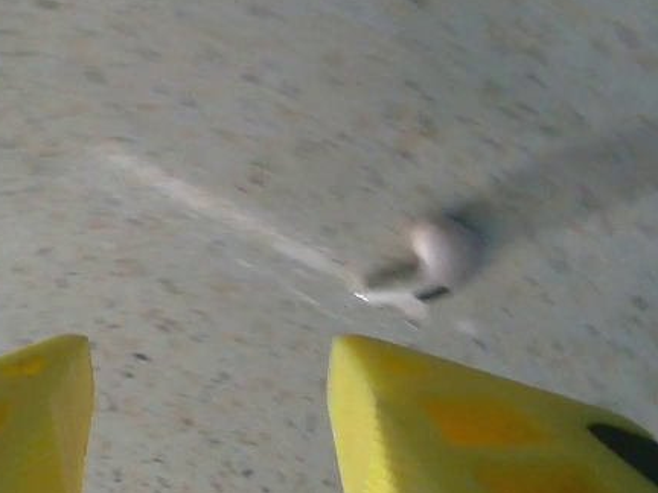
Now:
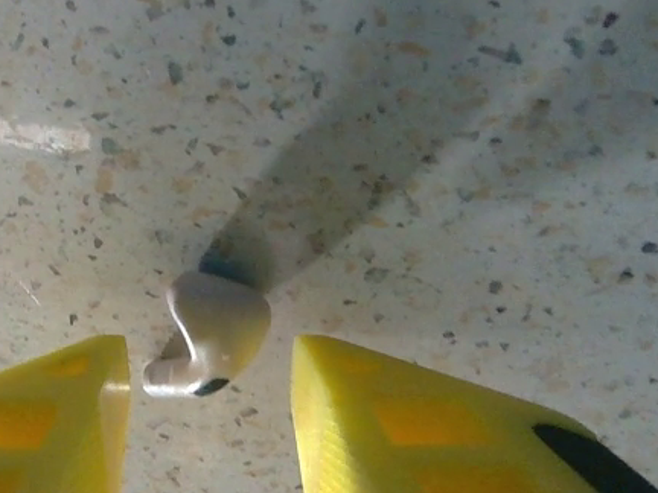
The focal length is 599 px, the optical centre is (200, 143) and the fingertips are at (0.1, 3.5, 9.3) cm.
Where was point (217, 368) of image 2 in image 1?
[440, 281]
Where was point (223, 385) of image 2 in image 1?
[445, 292]
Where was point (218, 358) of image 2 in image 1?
[442, 274]
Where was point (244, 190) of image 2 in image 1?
[498, 177]
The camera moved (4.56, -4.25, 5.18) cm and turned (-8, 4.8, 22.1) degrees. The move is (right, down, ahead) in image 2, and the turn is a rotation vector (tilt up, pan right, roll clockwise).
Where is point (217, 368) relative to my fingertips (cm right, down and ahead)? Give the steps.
In image 1: (440, 281)
Lens distortion: small
With the camera's turn undone = (440, 281) rotated by (8, -4.8, -22.1) degrees = (399, 108)
Shift in y = 108 - 368 = -260 px
Pixels from centre = 108 - 143 = -35 px
Depth = (focal length * move down - pixels from centre * move ahead) / shift = (599 * (-4.25) - (-35) * 5.18) / (-260) = (-2545.75 - (-181.3)) / (-260) = -2364.45 / (-260) = 9.1 cm
Right of the camera = (x - centre x) * depth / focal length = (217 - 200) * 9.1 / 599 = 0.3 cm
Down from the camera = (y - centre y) * depth / focal length = (368 - 143) * 9.1 / 599 = 3.4 cm
Offset = (right, down, depth) - fingertips = (0.3, 3.4, 9.1) - (0.1, 3.5, 9.3) = (0.2, -0.1, -0.2) cm
Between the fingers? yes
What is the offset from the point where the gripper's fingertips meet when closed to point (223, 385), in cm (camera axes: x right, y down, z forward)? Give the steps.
In image 1: (445, 292)
Lens distortion: small
With the camera's turn undone = (445, 292) rotated by (8, -4.8, -22.1) degrees = (407, 116)
Shift in y = 116 - 385 = -269 px
Pixels from centre = 116 - 143 = -27 px
Depth = (focal length * move down - pixels from centre * move ahead) / shift = (599 * (-4.25) - (-27) * 5.18) / (-269) = (-2545.75 - (-139.86)) / (-269) = -2405.89 / (-269) = 8.9 cm
Right of the camera = (x - centre x) * depth / focal length = (223 - 200) * 8.9 / 599 = 0.3 cm
Down from the camera = (y - centre y) * depth / focal length = (385 - 143) * 8.9 / 599 = 3.6 cm
Offset = (right, down, depth) - fingertips = (0.3, 3.6, 8.9) - (0.1, 3.5, 9.3) = (0.2, 0.1, -0.4) cm
Between the fingers? yes
